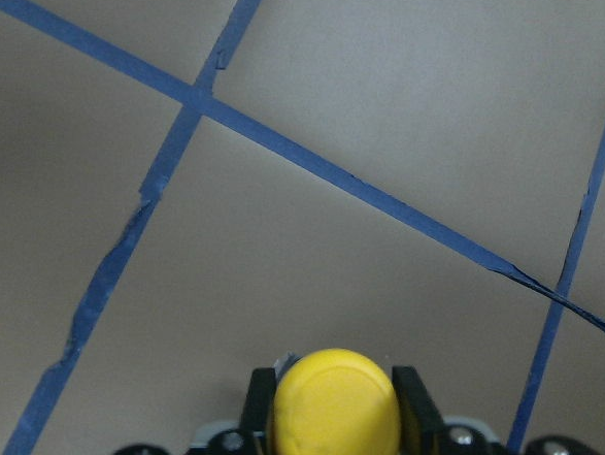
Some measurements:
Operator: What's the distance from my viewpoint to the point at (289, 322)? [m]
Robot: 0.236 meters
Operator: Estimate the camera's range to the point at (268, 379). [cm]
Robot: 14.9 centimeters
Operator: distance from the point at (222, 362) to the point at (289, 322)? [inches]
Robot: 1.5 inches
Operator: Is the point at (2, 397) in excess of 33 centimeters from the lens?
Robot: no
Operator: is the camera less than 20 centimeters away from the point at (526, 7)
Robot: no
